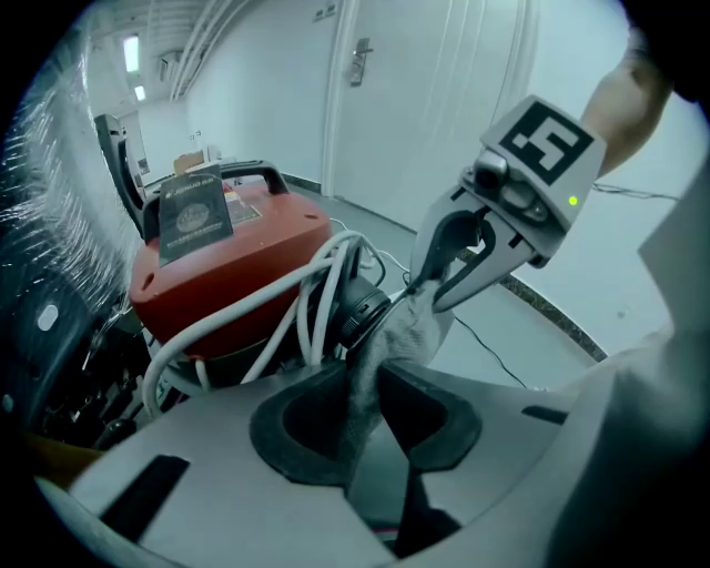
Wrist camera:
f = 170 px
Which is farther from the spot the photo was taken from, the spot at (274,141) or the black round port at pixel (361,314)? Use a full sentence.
Measured from the camera, the farther of the spot at (274,141) and the black round port at pixel (361,314) is the spot at (274,141).
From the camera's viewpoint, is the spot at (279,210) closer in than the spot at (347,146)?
Yes.
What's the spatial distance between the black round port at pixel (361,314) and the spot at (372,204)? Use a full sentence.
The distance from the black round port at pixel (361,314) to the spot at (372,204) is 116.3 cm.
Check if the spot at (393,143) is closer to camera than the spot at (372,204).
Yes.
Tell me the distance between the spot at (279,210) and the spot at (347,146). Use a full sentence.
distance from the spot at (279,210) to the spot at (347,146) is roughly 119.5 cm
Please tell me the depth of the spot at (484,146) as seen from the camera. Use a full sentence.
The distance from the camera to the spot at (484,146) comes out to 8.8 cm.
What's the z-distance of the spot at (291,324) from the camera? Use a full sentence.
The distance from the camera to the spot at (291,324) is 11.0 cm.
